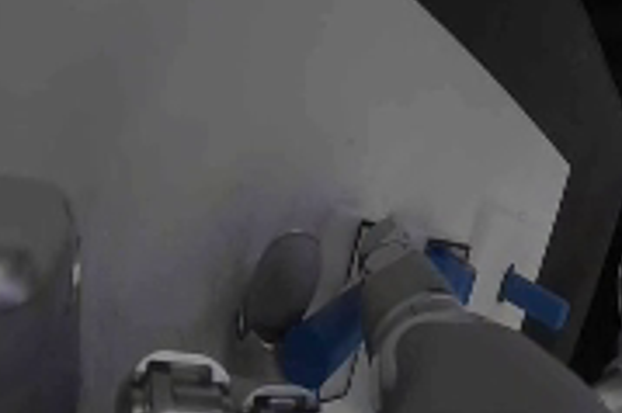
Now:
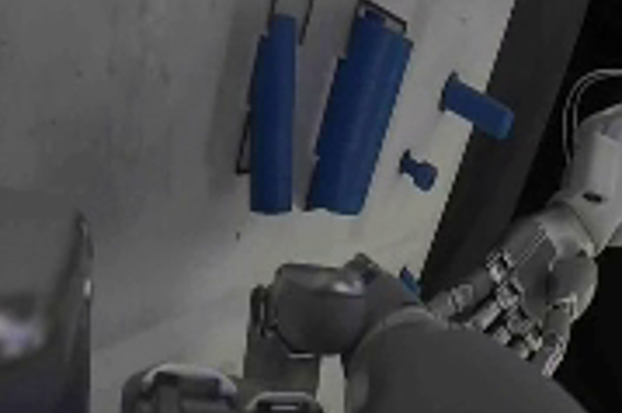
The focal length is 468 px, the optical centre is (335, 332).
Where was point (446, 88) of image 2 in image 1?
[505, 280]
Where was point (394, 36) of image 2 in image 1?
[458, 264]
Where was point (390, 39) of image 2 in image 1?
[456, 269]
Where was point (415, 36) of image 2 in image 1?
[476, 256]
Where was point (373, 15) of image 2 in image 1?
[439, 250]
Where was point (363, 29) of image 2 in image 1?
[428, 268]
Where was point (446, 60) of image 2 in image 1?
[504, 257]
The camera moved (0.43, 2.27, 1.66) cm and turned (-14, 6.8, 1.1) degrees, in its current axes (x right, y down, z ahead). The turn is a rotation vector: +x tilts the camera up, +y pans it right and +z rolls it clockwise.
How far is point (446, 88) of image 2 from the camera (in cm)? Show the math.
In image 1: (505, 280)
Lens distortion: too large to triangulate
Estimated depth ≈ 26.3 cm
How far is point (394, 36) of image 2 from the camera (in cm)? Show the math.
In image 1: (458, 264)
Lens distortion: too large to triangulate
Estimated depth ≈ 15.4 cm
